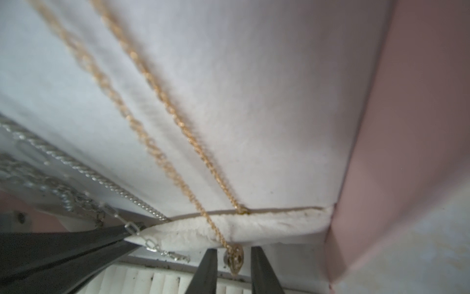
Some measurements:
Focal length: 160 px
Point to the small oval gold pendant. (Use null if it's out of view.) Answer: (x=235, y=258)
